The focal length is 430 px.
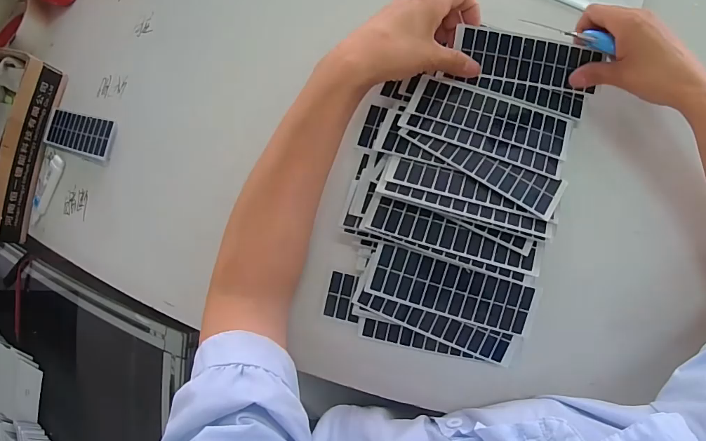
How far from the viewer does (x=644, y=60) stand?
0.25 m

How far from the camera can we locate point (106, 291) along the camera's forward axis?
0.43m

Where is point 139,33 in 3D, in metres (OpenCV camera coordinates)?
(-0.264, -0.210, 0.432)

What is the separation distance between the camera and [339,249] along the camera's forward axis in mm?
369

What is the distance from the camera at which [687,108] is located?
24.2 cm

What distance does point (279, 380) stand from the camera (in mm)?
261

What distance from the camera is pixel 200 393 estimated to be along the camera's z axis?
0.719 ft

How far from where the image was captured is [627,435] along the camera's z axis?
0.533 feet

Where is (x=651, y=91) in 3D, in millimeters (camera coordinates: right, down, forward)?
(226, -101, 264)

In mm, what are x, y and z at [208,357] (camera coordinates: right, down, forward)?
(-99, 89, 267)

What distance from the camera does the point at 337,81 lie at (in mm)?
290

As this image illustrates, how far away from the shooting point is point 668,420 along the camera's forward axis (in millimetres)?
160

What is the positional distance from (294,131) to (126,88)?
0.27 m
